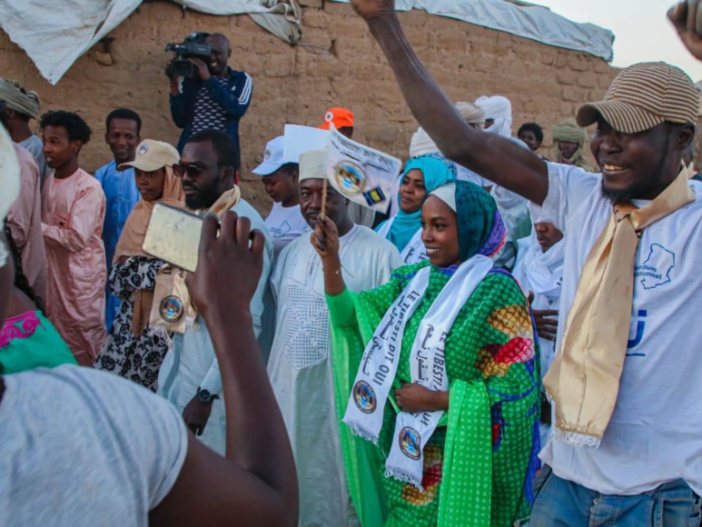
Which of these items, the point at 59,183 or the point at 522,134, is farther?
the point at 522,134

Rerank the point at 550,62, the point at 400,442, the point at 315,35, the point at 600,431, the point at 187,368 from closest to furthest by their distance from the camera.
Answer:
the point at 600,431
the point at 400,442
the point at 187,368
the point at 315,35
the point at 550,62

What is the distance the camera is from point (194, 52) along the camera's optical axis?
5.99m

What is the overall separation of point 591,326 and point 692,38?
0.89 metres

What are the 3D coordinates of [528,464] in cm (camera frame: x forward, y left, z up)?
(300, -72, -81)

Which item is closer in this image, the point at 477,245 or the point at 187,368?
the point at 477,245

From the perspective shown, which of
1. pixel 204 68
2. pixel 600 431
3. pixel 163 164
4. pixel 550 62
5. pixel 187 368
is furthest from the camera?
pixel 550 62

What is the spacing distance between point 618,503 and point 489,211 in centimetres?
135

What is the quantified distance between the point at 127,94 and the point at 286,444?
230 inches

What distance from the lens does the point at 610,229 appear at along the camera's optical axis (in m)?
2.30

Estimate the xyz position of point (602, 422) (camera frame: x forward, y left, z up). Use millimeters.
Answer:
(2197, -745, -472)

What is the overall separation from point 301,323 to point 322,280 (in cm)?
24

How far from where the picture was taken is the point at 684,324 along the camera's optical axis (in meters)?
2.15

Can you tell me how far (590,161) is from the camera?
372 inches

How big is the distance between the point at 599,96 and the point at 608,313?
7774 mm

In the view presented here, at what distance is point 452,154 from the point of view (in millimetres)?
2388

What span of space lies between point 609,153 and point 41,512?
1.88 m

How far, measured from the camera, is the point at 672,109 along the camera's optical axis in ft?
7.28

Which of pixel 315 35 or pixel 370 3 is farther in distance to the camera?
pixel 315 35

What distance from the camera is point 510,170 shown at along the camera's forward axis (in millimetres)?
2381

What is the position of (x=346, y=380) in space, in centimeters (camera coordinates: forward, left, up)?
(351, 2, -55)

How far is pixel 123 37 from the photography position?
21.3 feet

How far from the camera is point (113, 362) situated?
163 inches
